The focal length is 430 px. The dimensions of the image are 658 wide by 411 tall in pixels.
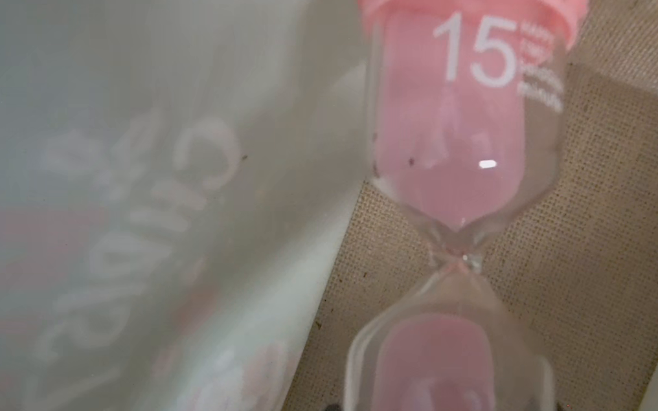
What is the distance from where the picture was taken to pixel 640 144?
173 millimetres

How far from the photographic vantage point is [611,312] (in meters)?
0.185

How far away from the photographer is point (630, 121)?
0.173 m

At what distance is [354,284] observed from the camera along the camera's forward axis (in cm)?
21.4

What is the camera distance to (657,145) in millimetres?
171

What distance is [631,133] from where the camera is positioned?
17.3 cm

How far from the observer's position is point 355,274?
0.701 feet

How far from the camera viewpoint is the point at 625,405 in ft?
0.617

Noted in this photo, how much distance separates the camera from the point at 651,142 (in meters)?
0.171
